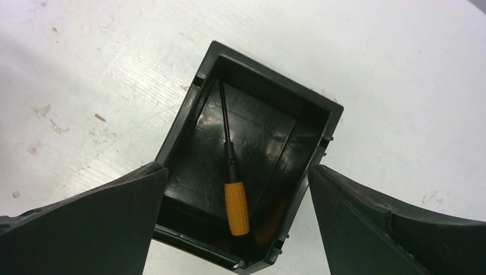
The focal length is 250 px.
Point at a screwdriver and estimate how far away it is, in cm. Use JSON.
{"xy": [236, 205], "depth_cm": 24.6}
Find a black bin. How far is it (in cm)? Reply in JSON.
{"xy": [189, 112], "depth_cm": 18.9}
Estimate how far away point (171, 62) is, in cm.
25.8
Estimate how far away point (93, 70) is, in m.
0.248
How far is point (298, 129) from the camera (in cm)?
25.9
